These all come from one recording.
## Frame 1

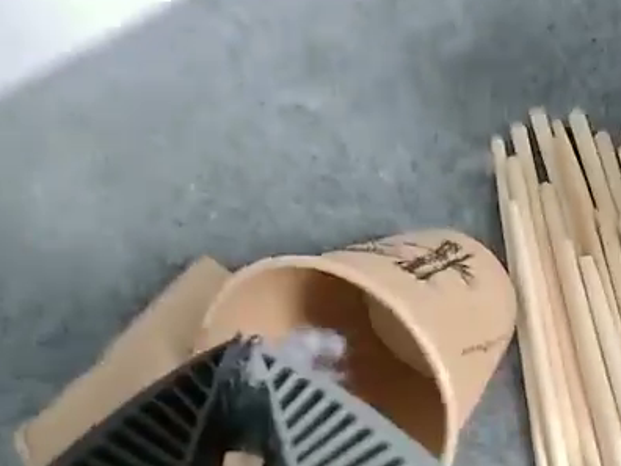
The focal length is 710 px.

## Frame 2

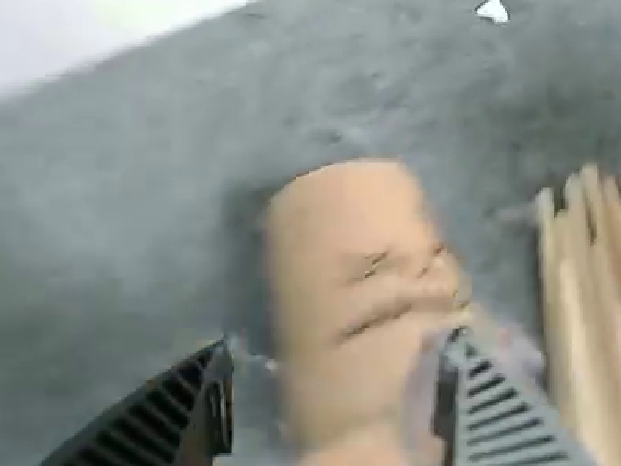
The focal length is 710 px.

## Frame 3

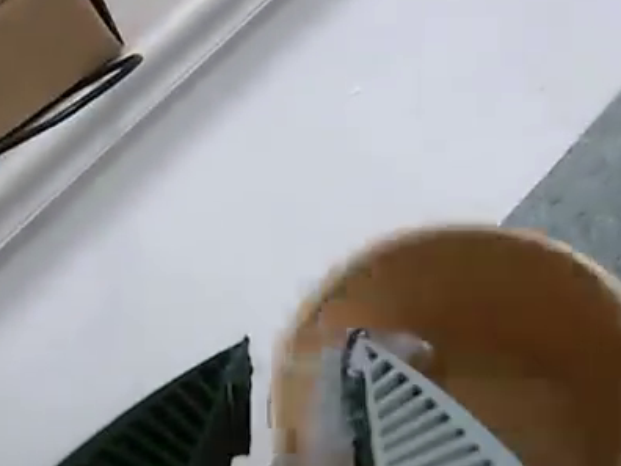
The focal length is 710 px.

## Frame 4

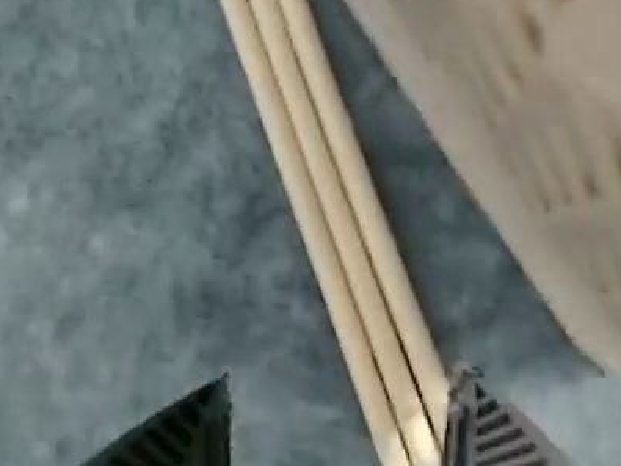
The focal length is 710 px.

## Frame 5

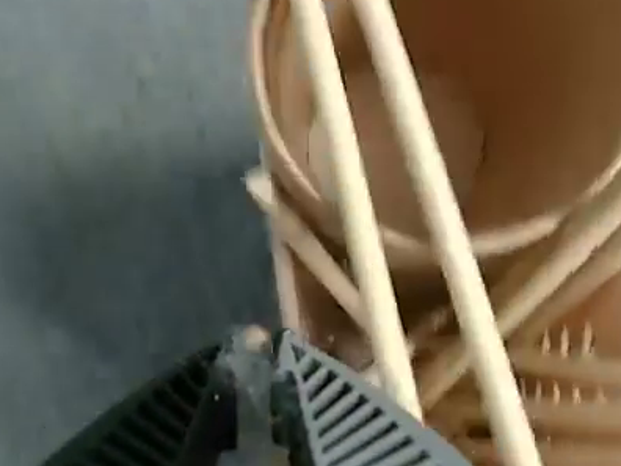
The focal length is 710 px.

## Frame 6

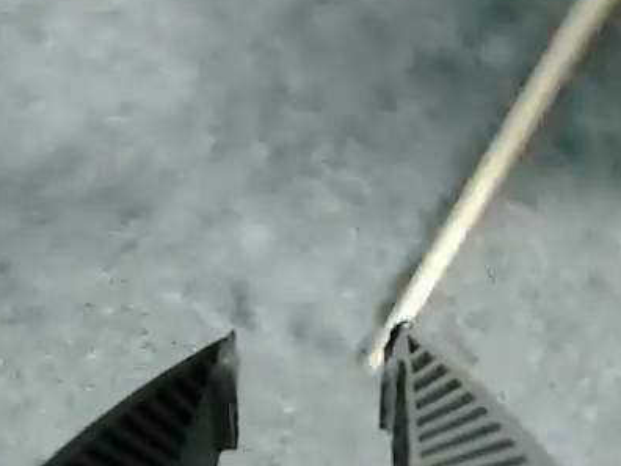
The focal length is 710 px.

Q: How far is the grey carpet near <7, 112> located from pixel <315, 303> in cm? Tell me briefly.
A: About 10.2 cm apart.
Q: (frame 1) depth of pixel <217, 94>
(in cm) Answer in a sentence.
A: It's about 29.7 cm away.
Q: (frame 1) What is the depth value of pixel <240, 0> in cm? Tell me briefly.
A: Around 30.5 cm.
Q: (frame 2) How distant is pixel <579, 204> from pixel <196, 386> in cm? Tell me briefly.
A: Straight line: 17.3 cm.
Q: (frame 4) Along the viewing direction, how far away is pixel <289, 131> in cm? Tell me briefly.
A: Somewhere near 13.4 cm.
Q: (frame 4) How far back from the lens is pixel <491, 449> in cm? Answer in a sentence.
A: I'd estimate 9.8 cm.
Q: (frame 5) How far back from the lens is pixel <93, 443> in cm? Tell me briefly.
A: 9.9 cm or so.
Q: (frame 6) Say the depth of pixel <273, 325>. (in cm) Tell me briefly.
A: Around 21.1 cm.
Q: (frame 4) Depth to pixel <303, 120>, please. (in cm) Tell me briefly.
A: 13.2 cm.
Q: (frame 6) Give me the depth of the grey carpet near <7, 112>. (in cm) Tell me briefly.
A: Roughly 19.0 cm from the viewpoint.
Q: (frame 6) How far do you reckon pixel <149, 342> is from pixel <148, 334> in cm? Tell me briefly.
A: About 0.3 cm.
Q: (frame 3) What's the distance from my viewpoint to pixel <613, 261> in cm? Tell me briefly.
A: Somewhere near 43.2 cm.
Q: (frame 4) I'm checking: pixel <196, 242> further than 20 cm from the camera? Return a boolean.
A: False
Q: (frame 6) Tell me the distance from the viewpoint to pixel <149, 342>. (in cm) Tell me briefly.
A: Estimated at 21.5 cm.
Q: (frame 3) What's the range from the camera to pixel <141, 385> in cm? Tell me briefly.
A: Roughly 39.6 cm from the viewpoint.
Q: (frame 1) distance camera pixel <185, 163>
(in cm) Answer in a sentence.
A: That's 29.4 cm.
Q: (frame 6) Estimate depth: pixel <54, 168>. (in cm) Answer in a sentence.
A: It's about 19.5 cm away.
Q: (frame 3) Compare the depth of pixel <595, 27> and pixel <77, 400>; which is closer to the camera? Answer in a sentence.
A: That would be pixel <77, 400>.
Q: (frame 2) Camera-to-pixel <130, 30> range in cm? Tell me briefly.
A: Roughly 30.5 cm from the viewpoint.
